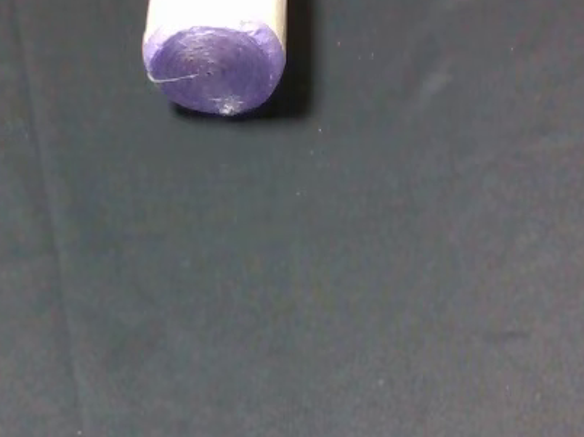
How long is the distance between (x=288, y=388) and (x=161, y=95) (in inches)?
6.55

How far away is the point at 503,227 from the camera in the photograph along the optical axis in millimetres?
415

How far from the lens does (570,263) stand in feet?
1.34

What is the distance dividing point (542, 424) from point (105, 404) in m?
0.18

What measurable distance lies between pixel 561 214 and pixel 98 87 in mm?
233

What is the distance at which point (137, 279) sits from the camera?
0.39 metres

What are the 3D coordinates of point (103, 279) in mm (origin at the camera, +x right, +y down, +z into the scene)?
(-84, 27, 389)

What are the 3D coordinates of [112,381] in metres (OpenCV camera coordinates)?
(-0.075, 0.068, 0.365)

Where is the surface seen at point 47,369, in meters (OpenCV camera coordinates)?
(-0.103, 0.064, 0.366)

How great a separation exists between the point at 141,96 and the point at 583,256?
22.3 centimetres

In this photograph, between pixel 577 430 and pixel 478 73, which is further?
pixel 478 73

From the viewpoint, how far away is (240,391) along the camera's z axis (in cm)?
36.7

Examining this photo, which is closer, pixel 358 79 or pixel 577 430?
pixel 577 430

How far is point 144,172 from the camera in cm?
42.0

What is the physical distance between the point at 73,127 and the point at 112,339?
0.12m

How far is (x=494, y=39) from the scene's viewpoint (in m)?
0.47

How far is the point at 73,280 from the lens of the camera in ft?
1.27

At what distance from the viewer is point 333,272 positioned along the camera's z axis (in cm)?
39.8

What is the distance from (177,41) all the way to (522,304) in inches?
7.58

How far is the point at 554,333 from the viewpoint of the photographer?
0.39 meters
